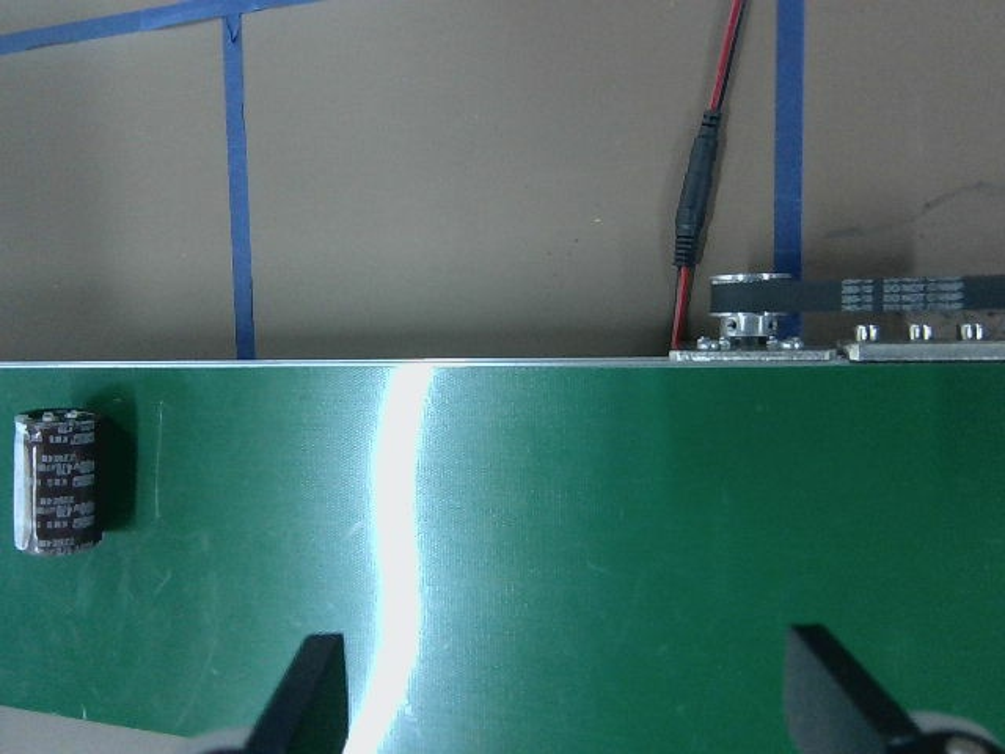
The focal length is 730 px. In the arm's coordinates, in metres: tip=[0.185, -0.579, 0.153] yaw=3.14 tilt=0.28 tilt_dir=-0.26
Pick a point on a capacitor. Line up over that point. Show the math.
Capacitor: at (57, 522)
Spot straight below the gripper: (612, 547)
Offset right in the image ≈ -0.214 m
Offset up in the image ≈ 0.003 m
Image right, in the arm's axes = (cos(yaw), sin(yaw)) = (cos(3.14), sin(3.14)) = (-1.000, 0.002)
Image up, in the arm's axes = (-sin(yaw), cos(yaw)) = (-0.002, -1.000)
Move = offset right * image right + offset up * image up = -0.214 * (-1.000, 0.002) + 0.003 * (-0.002, -1.000) = (0.214, -0.003) m
New position = tip + move = (0.185, -0.579) + (0.214, -0.003) = (0.399, -0.582) m
Length of the move = sqrt(0.214^2 + (-0.003)^2) = 0.214 m
Already lined up (within 0.02 m)? 0.214 >= 0.02, so no
